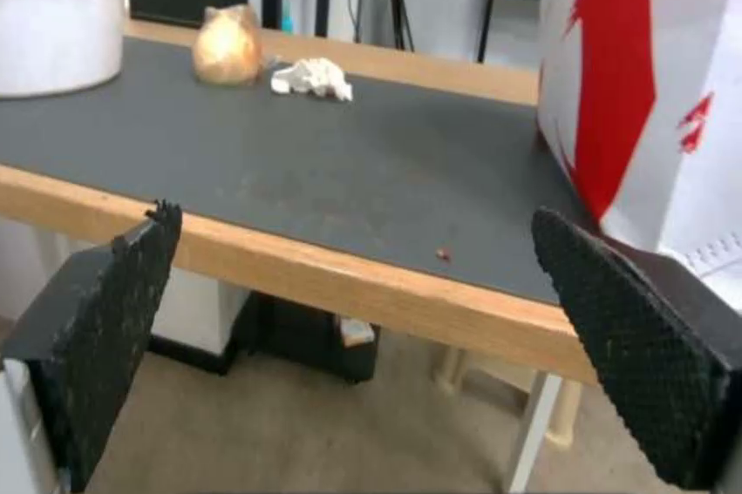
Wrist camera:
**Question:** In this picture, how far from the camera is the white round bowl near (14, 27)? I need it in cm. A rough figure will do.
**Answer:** I'd say 38 cm.

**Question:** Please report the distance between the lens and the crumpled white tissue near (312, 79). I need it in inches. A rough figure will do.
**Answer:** 20 in from the camera.

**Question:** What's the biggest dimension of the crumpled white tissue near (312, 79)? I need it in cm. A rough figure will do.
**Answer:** Probably 9 cm.

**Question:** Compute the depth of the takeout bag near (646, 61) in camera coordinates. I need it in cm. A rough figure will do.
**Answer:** Close to 23 cm.

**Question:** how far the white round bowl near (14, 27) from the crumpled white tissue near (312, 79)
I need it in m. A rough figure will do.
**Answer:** Approximately 0.29 m.

